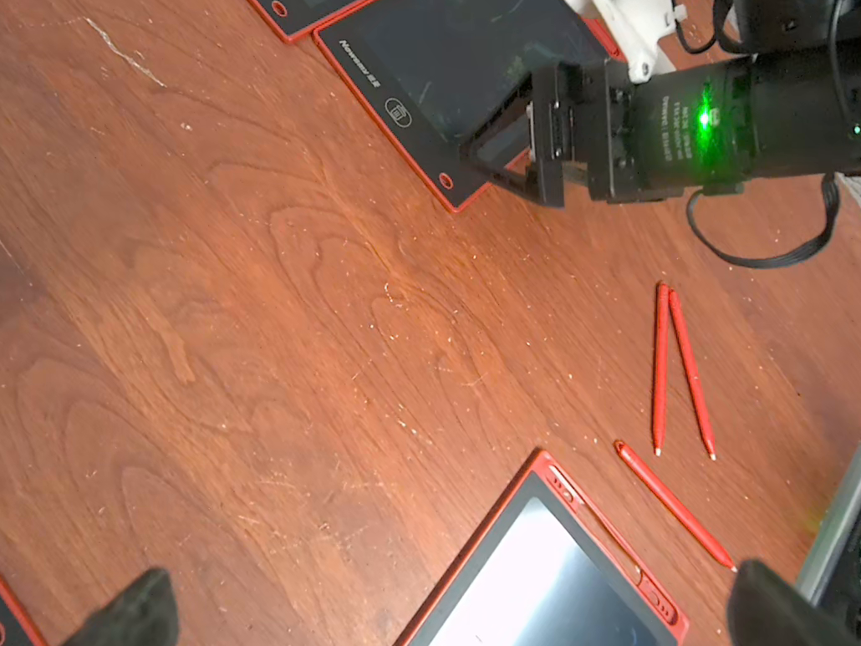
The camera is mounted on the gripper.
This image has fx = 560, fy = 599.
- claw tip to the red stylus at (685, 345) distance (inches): 13.8
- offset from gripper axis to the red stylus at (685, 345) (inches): right 6.4; down 5.8
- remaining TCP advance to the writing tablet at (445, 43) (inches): 14.0
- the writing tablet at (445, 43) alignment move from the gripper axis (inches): left 0.4; up 1.5
